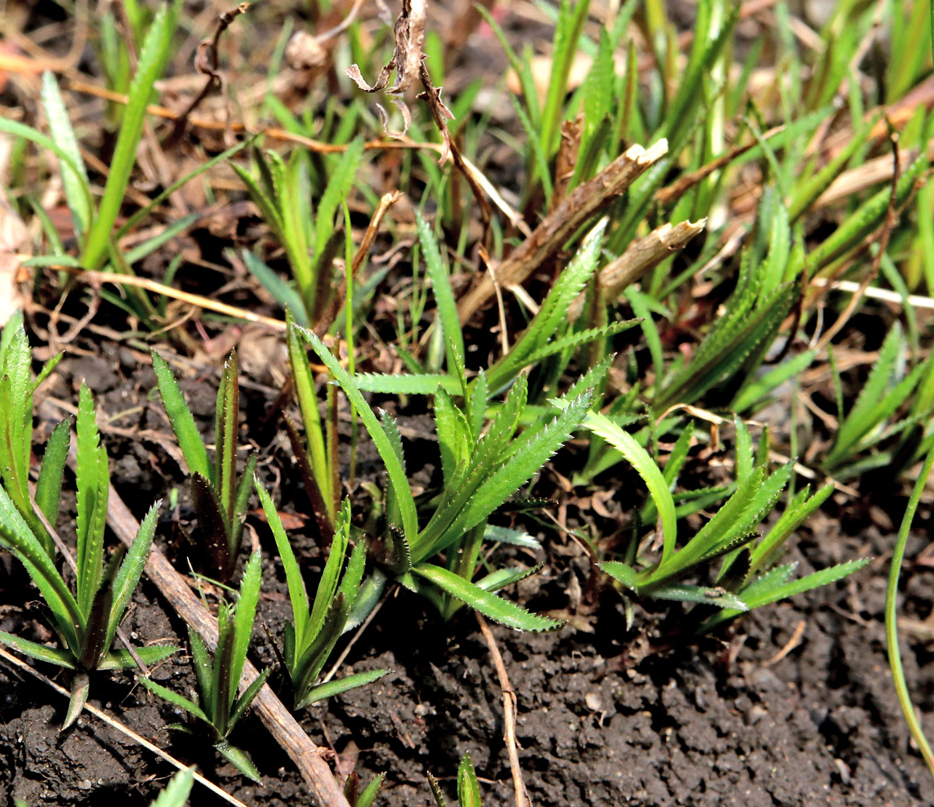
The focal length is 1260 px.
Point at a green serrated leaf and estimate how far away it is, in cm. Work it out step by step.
Position in the image: (483, 601)
Edges: (412, 567), (554, 629)
Span in the image = √((554 - 412)² + (629 - 567)²) = 155 px
Actual span ≈ 3.8 cm
Distance = focal length · actual span / span in the image = 1260 · 3.8 / 155 = 30.9 cm
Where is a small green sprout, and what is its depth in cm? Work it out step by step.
Position in the image: (463, 489)
Edges: (432, 601), (486, 377)
Span in the image = √((486 - 432)² + (601 - 377)²) = 230 px
Actual span ≈ 5.7 cm
Distance = focal length · actual span / span in the image = 1260 · 5.7 / 230 = 31.2 cm
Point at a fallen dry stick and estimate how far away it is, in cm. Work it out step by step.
Position in the image: (564, 223)
Edges: (457, 313), (663, 139)
Span in the image = √((663 - 457)² + (313 - 139)²) = 270 px
Actual span ≈ 7.4 cm
Distance = focal length · actual span / span in the image = 1260 · 7.4 / 270 = 34.5 cm
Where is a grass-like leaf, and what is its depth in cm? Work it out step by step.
Position in the image: (373, 431)
Edges: (298, 327), (417, 531)
Span in the image = √((417 - 298)² + (531 - 327)²) = 236 px
Actual span ≈ 5.6 cm
Distance = focal length · actual span / span in the image = 1260 · 5.6 / 236 = 29.9 cm
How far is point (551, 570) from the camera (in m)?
0.354
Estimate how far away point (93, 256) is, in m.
0.372
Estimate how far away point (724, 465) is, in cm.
37.1
